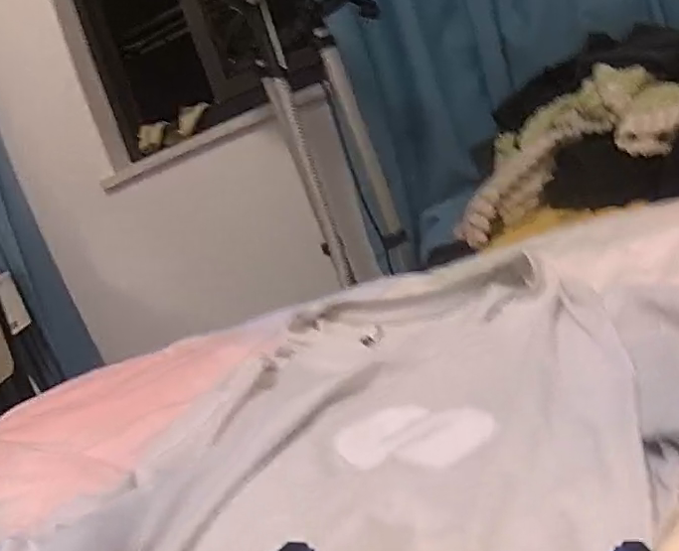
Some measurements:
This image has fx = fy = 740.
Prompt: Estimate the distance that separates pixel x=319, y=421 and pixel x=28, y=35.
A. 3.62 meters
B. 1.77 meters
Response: B. 1.77 meters

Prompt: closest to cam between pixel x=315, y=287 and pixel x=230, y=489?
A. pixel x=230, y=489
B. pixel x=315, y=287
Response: A. pixel x=230, y=489

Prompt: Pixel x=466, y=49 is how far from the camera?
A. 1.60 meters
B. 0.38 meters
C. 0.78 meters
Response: A. 1.60 meters

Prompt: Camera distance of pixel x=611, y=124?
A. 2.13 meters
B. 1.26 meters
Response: B. 1.26 meters

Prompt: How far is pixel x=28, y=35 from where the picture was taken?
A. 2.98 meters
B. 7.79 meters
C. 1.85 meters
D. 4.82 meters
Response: C. 1.85 meters

